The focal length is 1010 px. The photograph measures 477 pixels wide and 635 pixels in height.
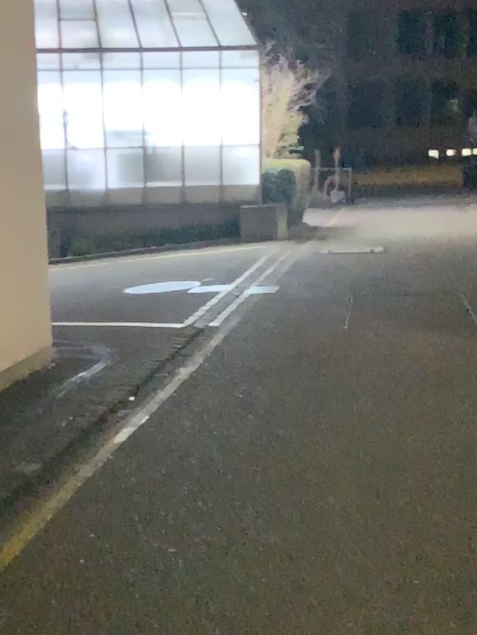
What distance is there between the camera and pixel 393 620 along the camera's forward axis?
128 inches

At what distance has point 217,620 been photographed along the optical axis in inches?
129

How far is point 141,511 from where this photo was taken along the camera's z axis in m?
4.30

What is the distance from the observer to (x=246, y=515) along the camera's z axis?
4.22m

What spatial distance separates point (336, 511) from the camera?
4.26 meters

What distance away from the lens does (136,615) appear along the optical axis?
3321 millimetres
